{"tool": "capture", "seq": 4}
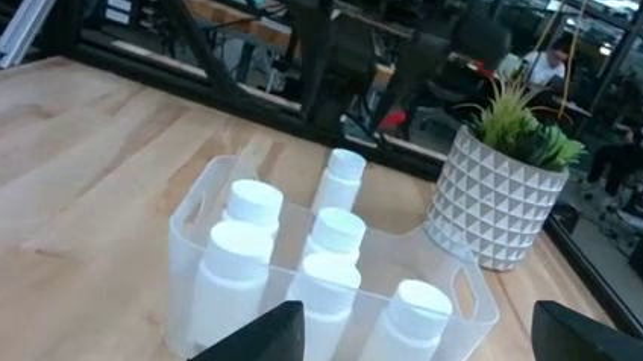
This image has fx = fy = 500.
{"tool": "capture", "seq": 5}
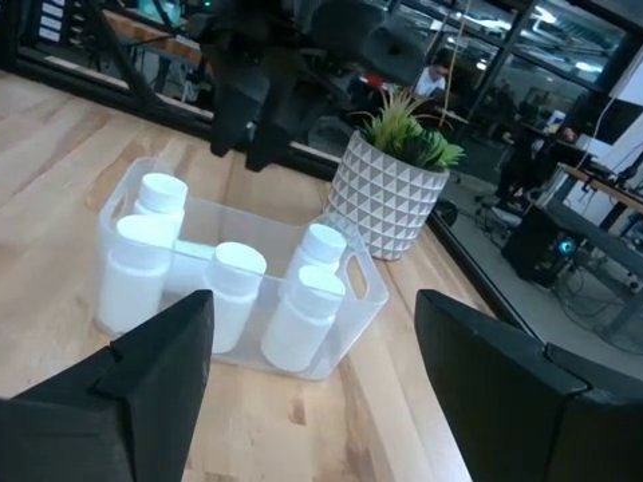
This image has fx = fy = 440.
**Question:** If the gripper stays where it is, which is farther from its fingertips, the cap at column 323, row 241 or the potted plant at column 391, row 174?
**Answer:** The potted plant.

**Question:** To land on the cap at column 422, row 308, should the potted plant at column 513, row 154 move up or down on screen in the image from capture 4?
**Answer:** Down.

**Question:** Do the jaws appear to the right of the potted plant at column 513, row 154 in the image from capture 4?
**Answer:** No.

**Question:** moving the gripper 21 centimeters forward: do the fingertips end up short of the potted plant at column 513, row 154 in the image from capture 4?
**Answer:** Yes.

